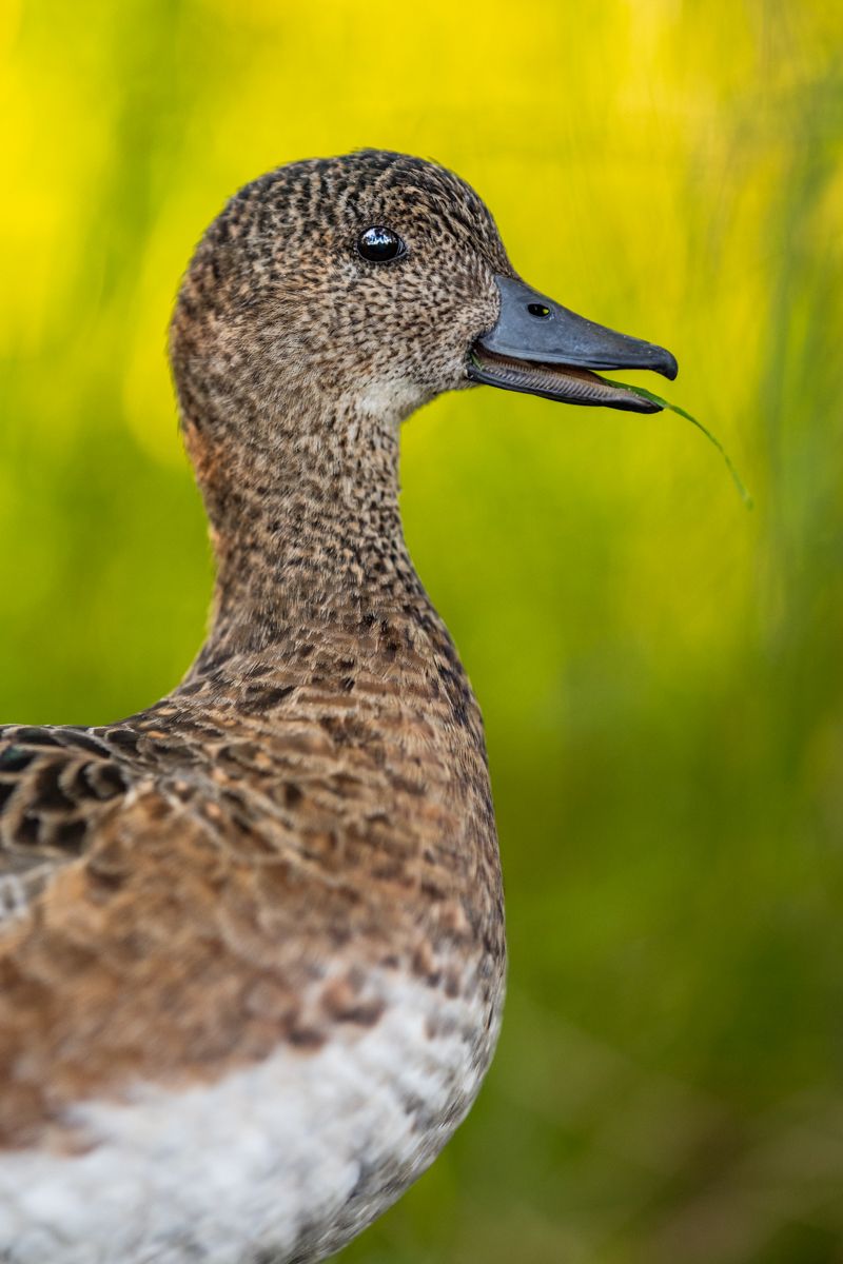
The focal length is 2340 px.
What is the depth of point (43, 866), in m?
0.395
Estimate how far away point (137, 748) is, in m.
0.421
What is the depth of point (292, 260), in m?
0.463
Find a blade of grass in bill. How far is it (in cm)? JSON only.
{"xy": [699, 426], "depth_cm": 45.6}
